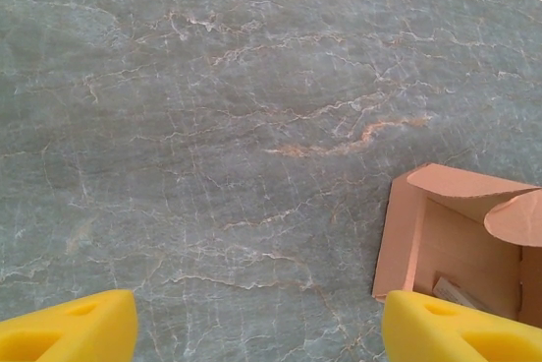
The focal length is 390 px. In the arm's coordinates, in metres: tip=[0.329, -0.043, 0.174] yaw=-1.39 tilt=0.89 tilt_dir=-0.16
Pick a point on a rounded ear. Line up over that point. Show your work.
Rounded ear: at (537, 217)
Going straight down, the gripper lands at: (161, 312)
Offset right in the picture ≈ 0.163 m
Offset up in the picture ≈ 0.042 m
Picture right, in the arm's axes = (cos(yaw), sin(yaw)) = (cos(-1.39), sin(-1.39)) = (0.180, -0.984)
Picture up, in the arm's axes = (-sin(yaw), cos(yaw)) = (0.984, 0.180)
Move = offset right * picture right + offset up * picture up = 0.163 * (0.180, -0.984) + 0.042 * (0.984, 0.180) = (0.071, -0.153) m
Target = tip + move = (0.329, -0.043) + (0.071, -0.153) = (0.400, -0.196) m
Distance to move = sqrt(0.071^2 + (-0.153)^2) = 0.169 m
Lined up to begin with (within 0.02 m)? 0.169 >= 0.02, so no
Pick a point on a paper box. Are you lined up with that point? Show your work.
Paper box: at (496, 235)
Going straight down, the gripper lands at: (161, 312)
Offset right in the picture ≈ 0.157 m
Offset up in the picture ≈ 0.037 m
Picture right, in the arm's axes = (cos(yaw), sin(yaw)) = (cos(-1.39), sin(-1.39)) = (0.180, -0.984)
Picture up, in the arm's axes = (-sin(yaw), cos(yaw)) = (0.984, 0.180)
Move = offset right * picture right + offset up * picture up = 0.157 * (0.180, -0.984) + 0.037 * (0.984, 0.180) = (0.065, -0.148) m
Target = tip + move = (0.329, -0.043) + (0.065, -0.148) = (0.394, -0.191) m
Distance to move = sqrt(0.065^2 + (-0.148)^2) = 0.162 m
Lined up (within 0.02 m)? 0.162 >= 0.02, so no
